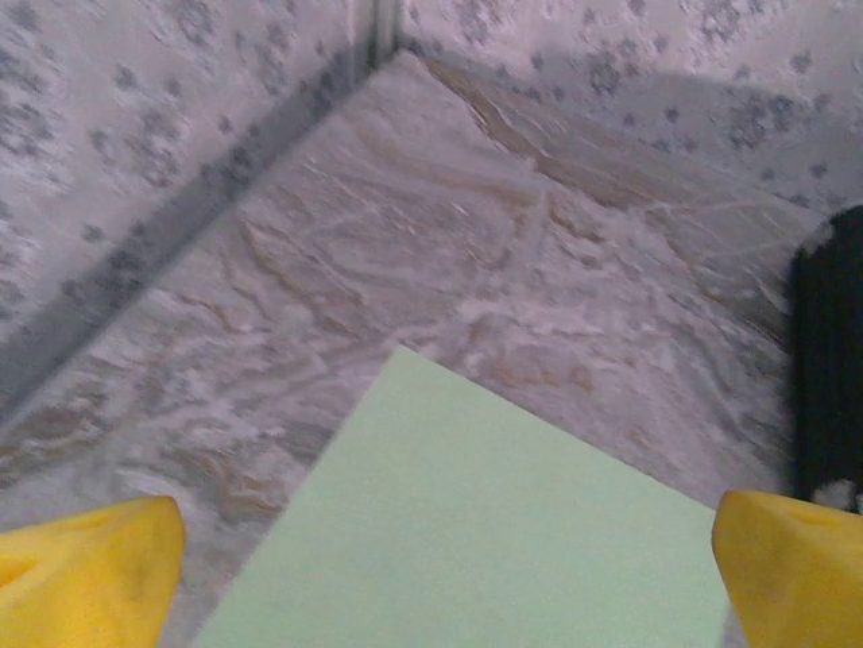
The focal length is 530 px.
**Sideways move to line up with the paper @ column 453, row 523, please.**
0.005 m right or so.

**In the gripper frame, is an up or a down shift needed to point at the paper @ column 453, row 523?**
Go down.

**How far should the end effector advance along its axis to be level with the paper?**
Still 0.114 m.

